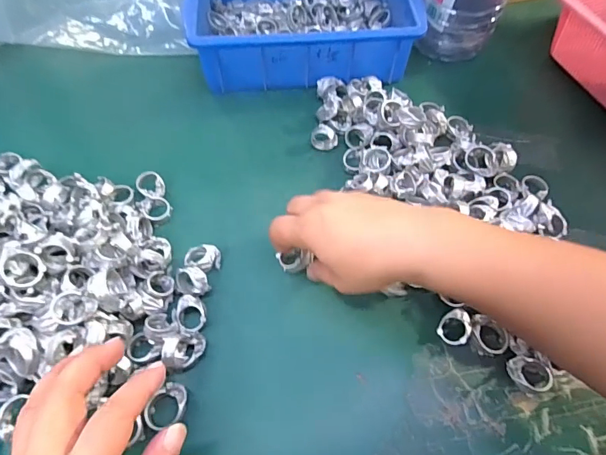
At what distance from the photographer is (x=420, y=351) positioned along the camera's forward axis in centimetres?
32.6

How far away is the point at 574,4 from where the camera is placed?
1.392 feet

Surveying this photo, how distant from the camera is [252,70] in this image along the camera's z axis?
434 mm

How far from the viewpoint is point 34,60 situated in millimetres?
492

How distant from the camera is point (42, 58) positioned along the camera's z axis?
49.4 cm

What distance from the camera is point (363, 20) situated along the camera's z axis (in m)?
0.502

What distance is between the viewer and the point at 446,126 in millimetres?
424

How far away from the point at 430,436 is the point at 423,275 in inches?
5.23

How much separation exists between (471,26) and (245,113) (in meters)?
0.276

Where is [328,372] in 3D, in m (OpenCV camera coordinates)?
(0.020, 0.113, 0.320)

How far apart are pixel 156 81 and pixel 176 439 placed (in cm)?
39.7

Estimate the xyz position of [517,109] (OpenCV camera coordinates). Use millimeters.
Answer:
(258, -142, 496)

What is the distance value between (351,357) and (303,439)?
0.068 m

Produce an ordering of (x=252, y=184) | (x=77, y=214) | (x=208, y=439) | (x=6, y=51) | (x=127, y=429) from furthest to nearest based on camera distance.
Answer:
1. (x=6, y=51)
2. (x=252, y=184)
3. (x=77, y=214)
4. (x=208, y=439)
5. (x=127, y=429)

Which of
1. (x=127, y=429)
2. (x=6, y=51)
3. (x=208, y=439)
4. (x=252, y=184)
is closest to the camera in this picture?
(x=127, y=429)

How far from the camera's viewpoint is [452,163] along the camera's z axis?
15.88 inches

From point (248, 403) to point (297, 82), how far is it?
33.0 centimetres

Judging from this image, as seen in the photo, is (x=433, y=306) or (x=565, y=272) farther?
(x=433, y=306)

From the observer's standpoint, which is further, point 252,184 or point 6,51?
point 6,51

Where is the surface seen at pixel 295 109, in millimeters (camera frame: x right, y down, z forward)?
(-8, -129, 450)

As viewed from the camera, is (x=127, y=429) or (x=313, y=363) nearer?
(x=127, y=429)

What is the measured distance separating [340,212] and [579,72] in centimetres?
36.9

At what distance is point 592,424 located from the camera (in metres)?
0.302
